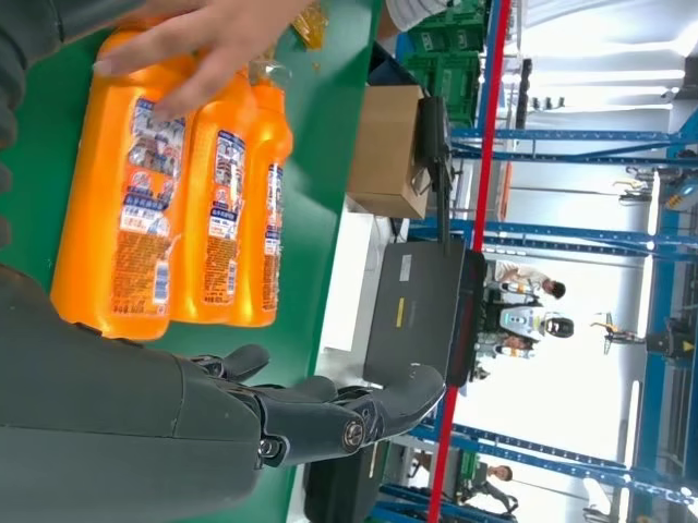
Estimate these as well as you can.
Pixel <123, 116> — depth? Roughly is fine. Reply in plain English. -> Approximately 33 cm.
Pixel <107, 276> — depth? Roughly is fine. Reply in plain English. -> Approximately 32 cm.
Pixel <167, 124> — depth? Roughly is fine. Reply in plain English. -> Approximately 35 cm.
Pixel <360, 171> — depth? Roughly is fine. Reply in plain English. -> Approximately 88 cm.
